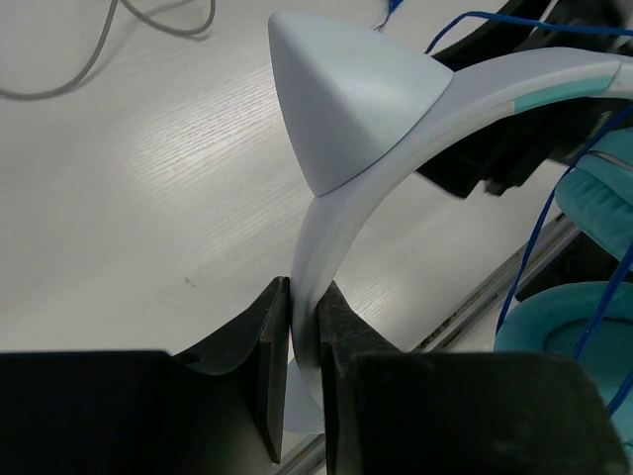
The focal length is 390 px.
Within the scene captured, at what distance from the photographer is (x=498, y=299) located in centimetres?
46.0

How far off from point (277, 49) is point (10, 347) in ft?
1.100

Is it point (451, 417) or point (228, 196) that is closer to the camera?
point (451, 417)

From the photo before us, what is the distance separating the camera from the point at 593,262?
455mm

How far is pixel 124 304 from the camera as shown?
1.084 feet

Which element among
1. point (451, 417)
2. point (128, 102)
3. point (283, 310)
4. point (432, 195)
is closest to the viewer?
point (451, 417)

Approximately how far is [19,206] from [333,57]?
0.327m

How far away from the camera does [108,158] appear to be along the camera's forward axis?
0.333 m

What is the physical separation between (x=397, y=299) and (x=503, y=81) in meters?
0.344

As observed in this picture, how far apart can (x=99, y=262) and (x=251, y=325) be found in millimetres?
286

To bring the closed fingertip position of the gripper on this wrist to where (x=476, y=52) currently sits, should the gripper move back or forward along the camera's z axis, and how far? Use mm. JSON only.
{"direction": "forward", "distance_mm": 65}

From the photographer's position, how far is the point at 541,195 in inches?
19.55

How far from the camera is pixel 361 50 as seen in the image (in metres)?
0.095

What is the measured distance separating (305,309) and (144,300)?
265mm

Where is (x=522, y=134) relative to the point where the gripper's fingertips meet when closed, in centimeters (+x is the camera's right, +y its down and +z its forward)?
(10.5, -6.9, 3.8)

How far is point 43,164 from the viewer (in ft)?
1.036

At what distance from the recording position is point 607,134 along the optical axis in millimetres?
127

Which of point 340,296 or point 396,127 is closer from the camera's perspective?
point 396,127

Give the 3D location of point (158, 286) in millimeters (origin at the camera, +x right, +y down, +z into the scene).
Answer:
(-142, 38, 340)

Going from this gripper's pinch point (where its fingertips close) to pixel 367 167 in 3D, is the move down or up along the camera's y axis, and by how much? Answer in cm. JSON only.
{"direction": "up", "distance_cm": 3.5}

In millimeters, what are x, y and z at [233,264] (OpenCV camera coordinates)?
(-80, 20, 363)

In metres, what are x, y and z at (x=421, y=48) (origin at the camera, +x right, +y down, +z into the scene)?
(0.120, -0.228, 0.451)

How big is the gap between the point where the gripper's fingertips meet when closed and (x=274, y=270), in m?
0.230

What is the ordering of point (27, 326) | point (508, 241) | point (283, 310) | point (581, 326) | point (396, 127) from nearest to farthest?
point (396, 127) → point (283, 310) → point (581, 326) → point (27, 326) → point (508, 241)

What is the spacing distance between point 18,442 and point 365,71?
0.304 ft

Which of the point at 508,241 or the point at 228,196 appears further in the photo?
the point at 508,241

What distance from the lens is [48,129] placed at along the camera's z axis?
31.9 centimetres
